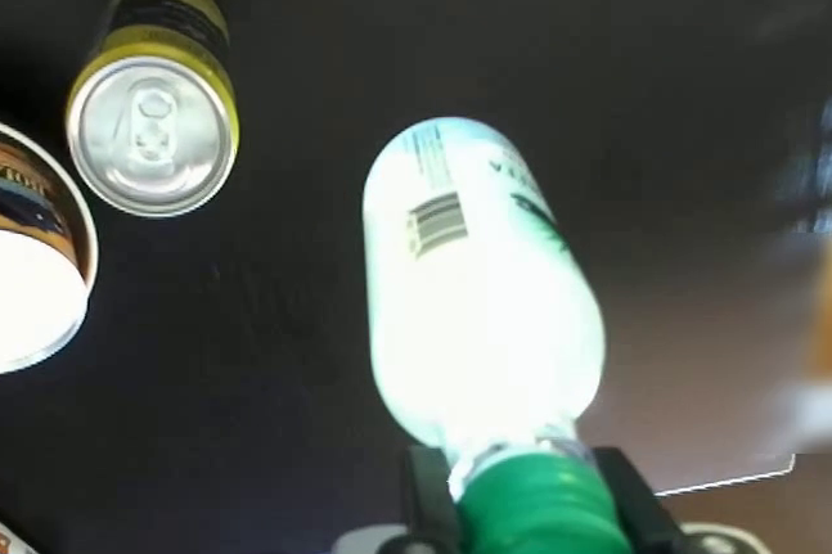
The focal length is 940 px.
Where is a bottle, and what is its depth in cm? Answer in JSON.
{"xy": [489, 333], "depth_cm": 18.3}
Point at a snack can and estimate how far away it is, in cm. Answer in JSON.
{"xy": [152, 121], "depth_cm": 31.9}
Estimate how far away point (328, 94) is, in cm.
46.0
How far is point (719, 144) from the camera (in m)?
0.502
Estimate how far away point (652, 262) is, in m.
0.540
